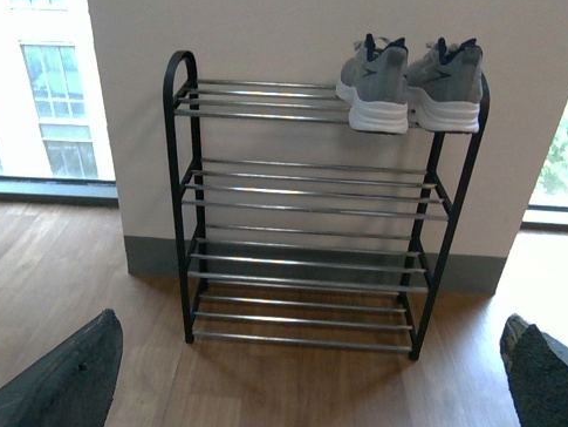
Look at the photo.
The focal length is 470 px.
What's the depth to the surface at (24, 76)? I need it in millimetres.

1376 mm.

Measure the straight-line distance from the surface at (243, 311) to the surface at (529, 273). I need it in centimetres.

70.5 cm.

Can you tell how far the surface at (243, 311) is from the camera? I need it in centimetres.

100.3 cm.

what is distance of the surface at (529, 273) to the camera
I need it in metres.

1.150 m.

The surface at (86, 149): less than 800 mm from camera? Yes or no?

No.

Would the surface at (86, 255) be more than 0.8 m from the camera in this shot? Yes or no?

Yes.

